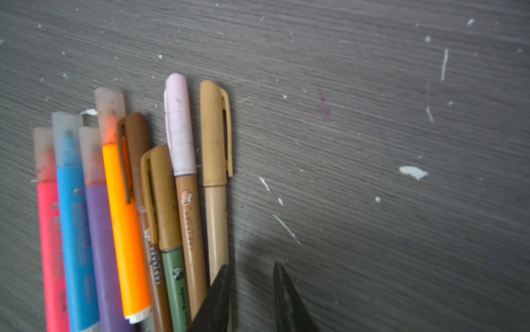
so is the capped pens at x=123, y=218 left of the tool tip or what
Yes.

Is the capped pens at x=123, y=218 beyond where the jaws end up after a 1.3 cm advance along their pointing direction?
Yes.

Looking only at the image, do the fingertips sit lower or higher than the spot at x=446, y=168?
Lower.

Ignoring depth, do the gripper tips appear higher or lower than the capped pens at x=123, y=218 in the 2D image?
Lower.

